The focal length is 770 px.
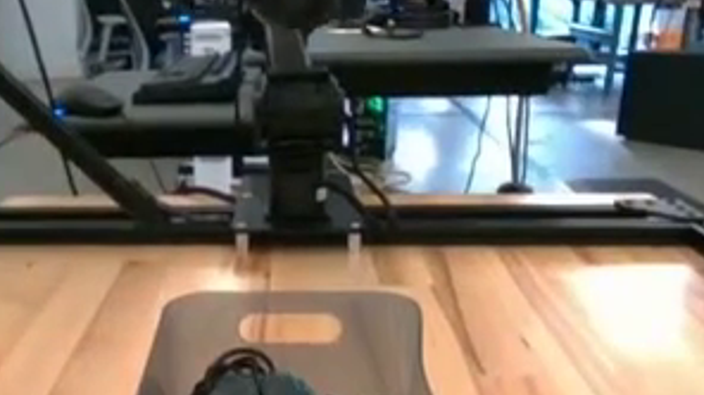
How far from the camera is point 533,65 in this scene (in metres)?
1.143

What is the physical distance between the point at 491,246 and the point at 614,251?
4.32 inches

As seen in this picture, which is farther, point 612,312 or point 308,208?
point 308,208

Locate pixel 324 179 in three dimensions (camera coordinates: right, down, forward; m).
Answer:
(-0.029, -0.017, 0.772)

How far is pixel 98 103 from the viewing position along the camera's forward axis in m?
1.088

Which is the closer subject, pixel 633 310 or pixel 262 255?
pixel 633 310

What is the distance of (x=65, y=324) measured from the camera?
57.1 centimetres

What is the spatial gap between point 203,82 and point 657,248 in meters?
0.705

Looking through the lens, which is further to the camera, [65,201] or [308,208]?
[65,201]

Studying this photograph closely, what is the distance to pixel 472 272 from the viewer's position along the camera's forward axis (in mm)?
715

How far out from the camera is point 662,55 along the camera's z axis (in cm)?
532.8

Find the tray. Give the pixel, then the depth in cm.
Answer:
(381,346), 44.2 cm

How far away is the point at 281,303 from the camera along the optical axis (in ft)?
1.422

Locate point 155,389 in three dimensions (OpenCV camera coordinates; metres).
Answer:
(-0.106, 0.104, 0.406)

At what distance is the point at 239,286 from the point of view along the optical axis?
668mm

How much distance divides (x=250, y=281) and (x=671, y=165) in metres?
4.603

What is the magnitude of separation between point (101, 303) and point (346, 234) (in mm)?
253

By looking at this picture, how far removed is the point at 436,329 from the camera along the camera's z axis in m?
0.596
